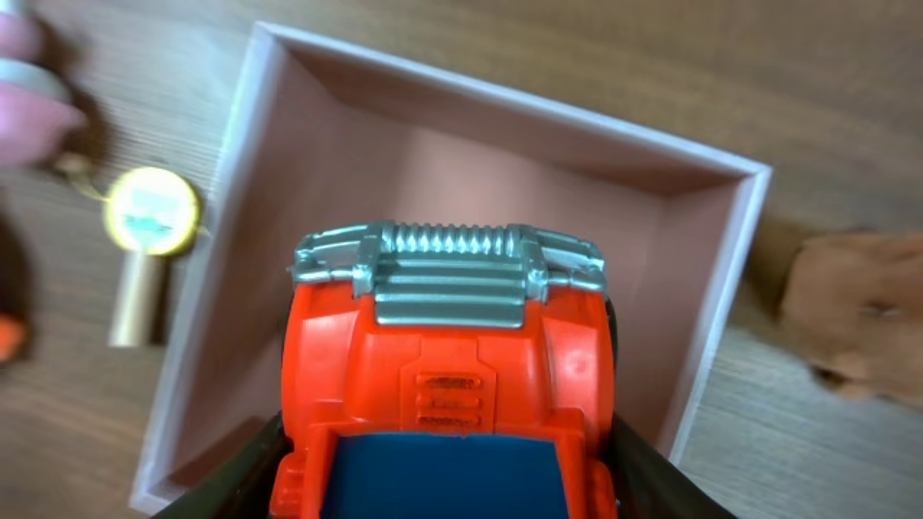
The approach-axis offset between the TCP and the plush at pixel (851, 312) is 0.101 m.
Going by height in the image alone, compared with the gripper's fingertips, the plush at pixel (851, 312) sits higher.
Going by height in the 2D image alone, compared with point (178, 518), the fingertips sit higher.
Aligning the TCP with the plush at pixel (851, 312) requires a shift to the right.
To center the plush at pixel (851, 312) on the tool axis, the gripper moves 0.169 m to the right and 0.033 m down.
